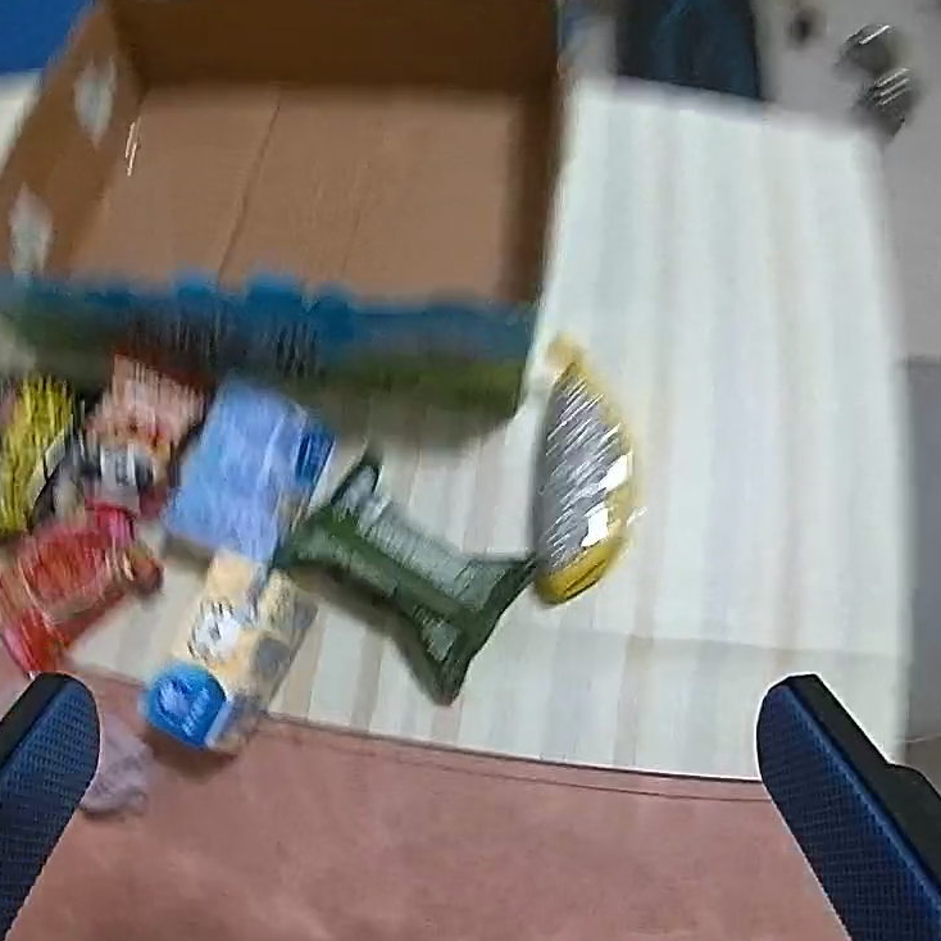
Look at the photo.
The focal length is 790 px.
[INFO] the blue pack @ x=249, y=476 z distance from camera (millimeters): 415
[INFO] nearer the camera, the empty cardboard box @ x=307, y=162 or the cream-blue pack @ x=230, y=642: cream-blue pack
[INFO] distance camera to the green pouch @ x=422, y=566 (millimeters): 381
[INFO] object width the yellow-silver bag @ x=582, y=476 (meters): 0.054
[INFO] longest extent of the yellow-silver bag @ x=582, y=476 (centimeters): 12.1
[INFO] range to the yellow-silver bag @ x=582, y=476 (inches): 16.1
